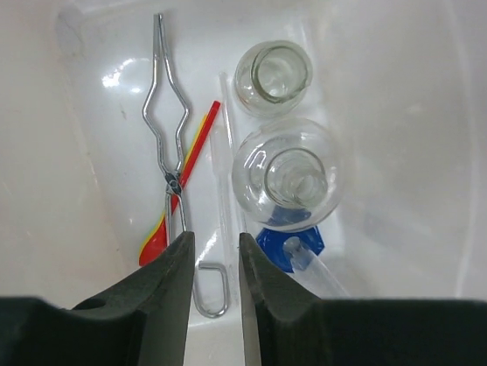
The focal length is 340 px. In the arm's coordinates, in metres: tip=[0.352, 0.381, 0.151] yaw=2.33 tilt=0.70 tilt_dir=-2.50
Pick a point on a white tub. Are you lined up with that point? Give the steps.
White tub: at (59, 182)
Spot straight below the gripper: (206, 192)
Error right in the picture ≈ -0.116 m
Error up in the picture ≈ 0.008 m
Picture right, in the arm's axes = (cos(yaw), sin(yaw)) = (cos(2.33), sin(2.33)) = (-0.688, 0.725)
Picture up, in the arm's axes = (-sin(yaw), cos(yaw)) = (-0.725, -0.688)
Move = error right × picture right + error up × picture up = -0.116 × (-0.688, 0.725) + 0.008 × (-0.725, -0.688) = (0.074, -0.090) m
Target = tip + move = (0.352, 0.381) + (0.074, -0.090) = (0.426, 0.291) m
Length of the move = √(0.074² + (-0.090)²) = 0.117 m
Lined up (within 0.02 m)? 0.117 ≥ 0.02, so no
